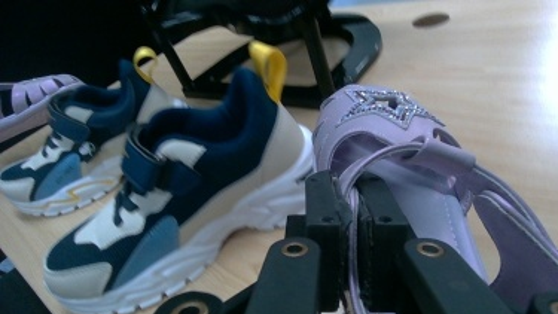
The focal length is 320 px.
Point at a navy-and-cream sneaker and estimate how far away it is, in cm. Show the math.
Pixel: (217, 161)
Edges: (44, 279), (295, 122)
Span in pixels = sqrt((295 - 44)^2 + (279 - 122)^2) = 296 px
Real span ≈ 19.6 cm
Distance = focal length * real span / span in pixels = 320 * 19.6 / 296 = 21.2 cm
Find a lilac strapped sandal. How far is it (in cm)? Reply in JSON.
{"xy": [380, 137], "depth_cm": 11.0}
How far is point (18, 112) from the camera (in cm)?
40.1
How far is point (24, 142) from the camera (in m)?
0.533
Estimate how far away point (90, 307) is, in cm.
21.6
